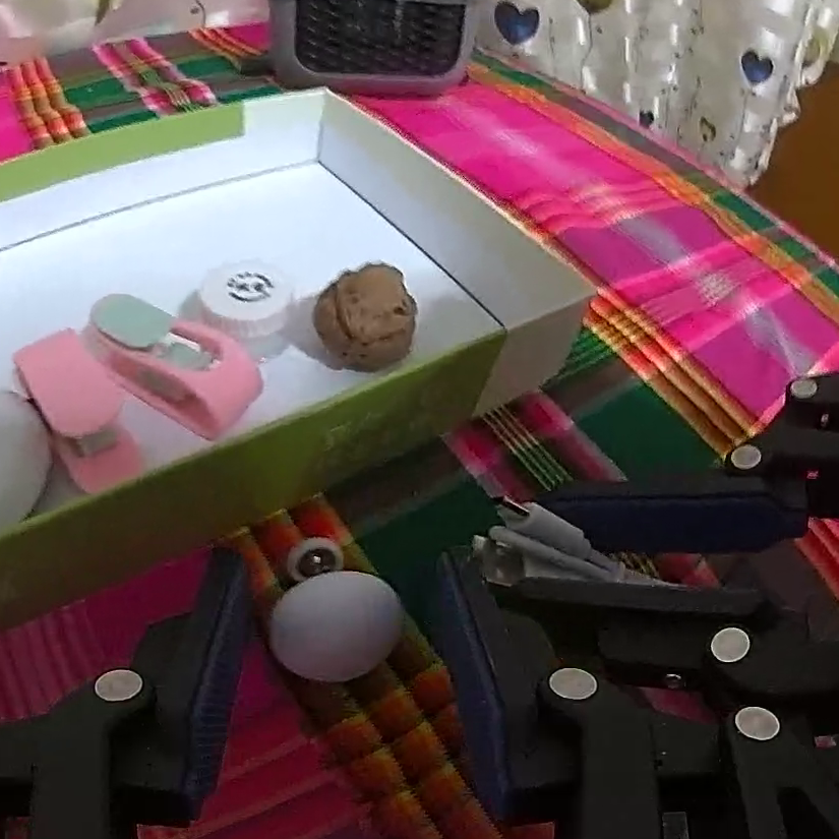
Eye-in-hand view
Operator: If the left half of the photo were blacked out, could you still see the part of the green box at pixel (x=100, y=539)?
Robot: No.
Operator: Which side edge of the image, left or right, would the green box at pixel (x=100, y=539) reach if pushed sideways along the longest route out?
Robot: Right.
